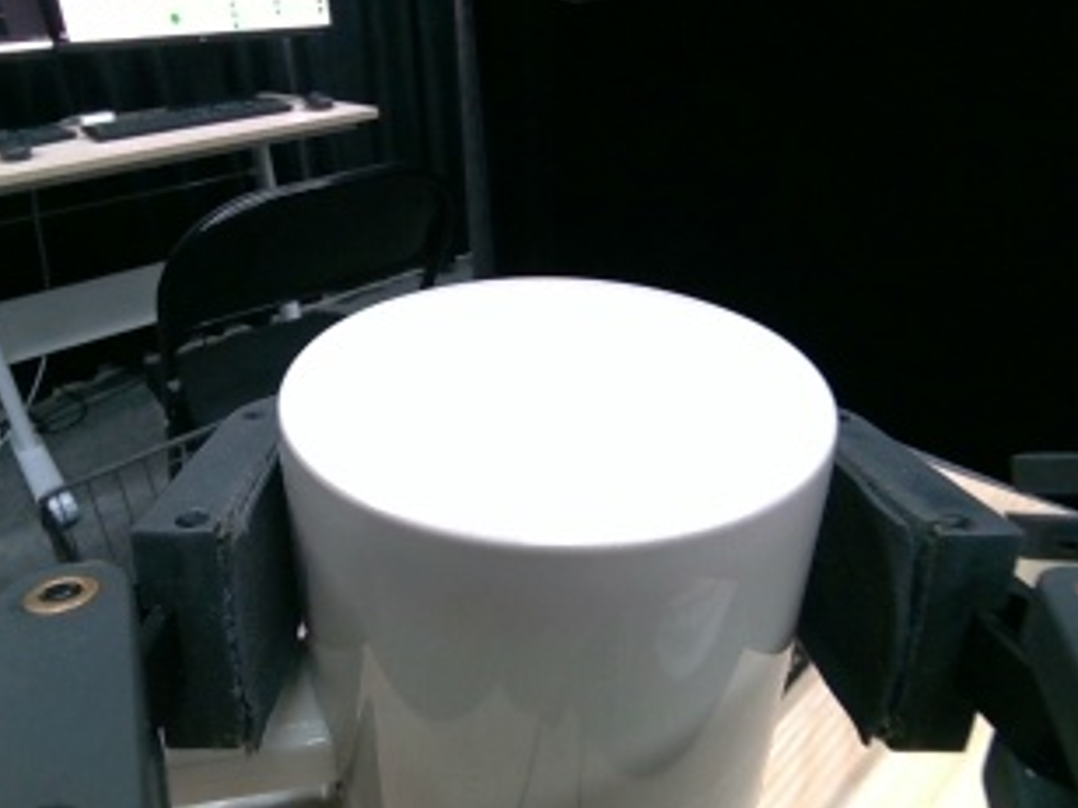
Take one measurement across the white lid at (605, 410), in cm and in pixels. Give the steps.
Physical size ≈ 5.0 cm
Edge pixels: (281, 410), (834, 410)
Size in pixels = 834 − 281 = 553 px
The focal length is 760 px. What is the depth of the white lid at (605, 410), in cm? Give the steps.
Distance = focal length × physical size ÷ size in pixels = 760 × 5.0 ÷ 553 = 6.9 cm
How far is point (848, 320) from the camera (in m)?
1.271
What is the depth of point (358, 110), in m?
1.705
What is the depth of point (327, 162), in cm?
213.3
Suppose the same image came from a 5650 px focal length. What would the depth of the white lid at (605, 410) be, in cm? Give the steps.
Distance = focal length × physical size ÷ size in pixels = 5650 × 5.0 ÷ 553 = 51.1 cm
